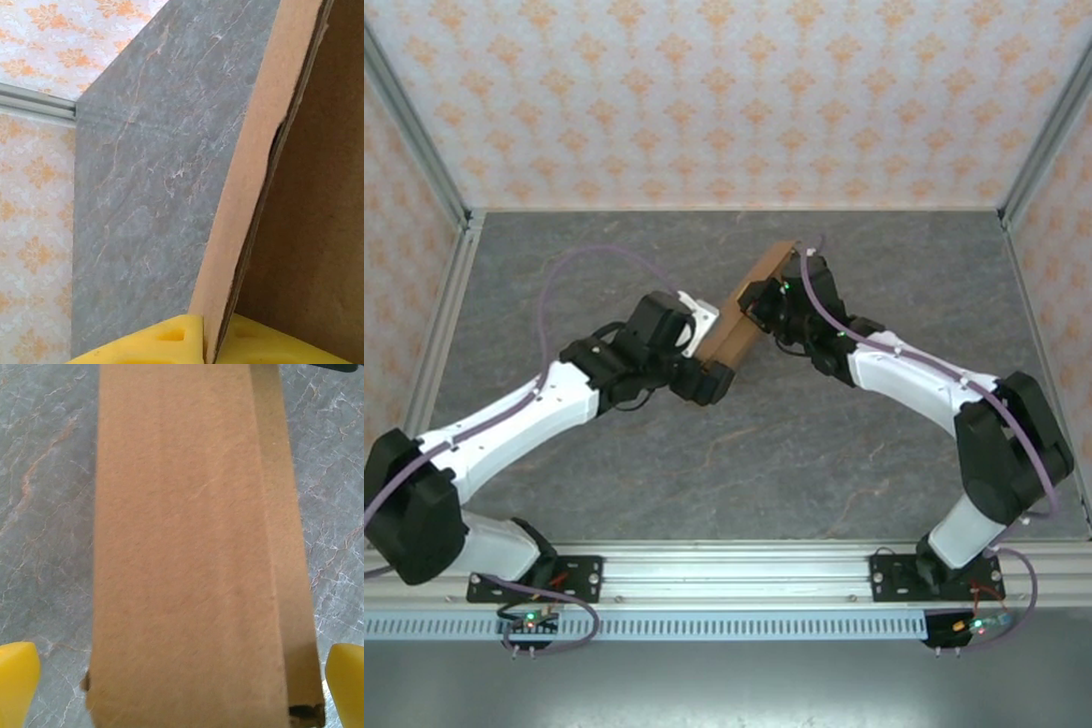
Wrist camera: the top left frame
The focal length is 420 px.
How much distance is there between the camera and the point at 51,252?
2.327 feet

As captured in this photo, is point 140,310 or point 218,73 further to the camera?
point 140,310

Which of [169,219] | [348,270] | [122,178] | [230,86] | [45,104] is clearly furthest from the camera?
[45,104]

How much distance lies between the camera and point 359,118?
0.101m

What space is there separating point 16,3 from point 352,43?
0.533 m

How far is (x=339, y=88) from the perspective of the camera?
103 millimetres

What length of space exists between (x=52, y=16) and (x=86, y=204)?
261mm

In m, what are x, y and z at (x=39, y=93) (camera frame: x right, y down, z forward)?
(-0.247, -0.153, 0.740)

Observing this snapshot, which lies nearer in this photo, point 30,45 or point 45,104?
point 30,45

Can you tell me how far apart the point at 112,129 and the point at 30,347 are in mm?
355

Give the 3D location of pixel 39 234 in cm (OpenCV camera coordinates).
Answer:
(-23.4, 8.6, 70.6)

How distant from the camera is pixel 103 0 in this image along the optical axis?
0.530 metres

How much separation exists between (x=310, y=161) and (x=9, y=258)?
65.1 cm

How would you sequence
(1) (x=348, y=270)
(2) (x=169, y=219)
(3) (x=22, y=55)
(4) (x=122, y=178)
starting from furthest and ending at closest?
(3) (x=22, y=55)
(4) (x=122, y=178)
(2) (x=169, y=219)
(1) (x=348, y=270)

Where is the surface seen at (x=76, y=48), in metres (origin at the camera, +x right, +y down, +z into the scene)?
(-0.155, -0.197, 0.625)

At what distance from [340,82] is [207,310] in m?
0.065

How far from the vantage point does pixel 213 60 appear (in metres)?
0.401

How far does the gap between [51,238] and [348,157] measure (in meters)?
0.673

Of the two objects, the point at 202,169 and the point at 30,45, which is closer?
the point at 202,169

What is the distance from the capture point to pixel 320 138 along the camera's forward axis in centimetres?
10.6

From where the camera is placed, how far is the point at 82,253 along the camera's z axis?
61.3cm

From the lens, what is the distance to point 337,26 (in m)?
0.103

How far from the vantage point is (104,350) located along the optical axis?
75 mm
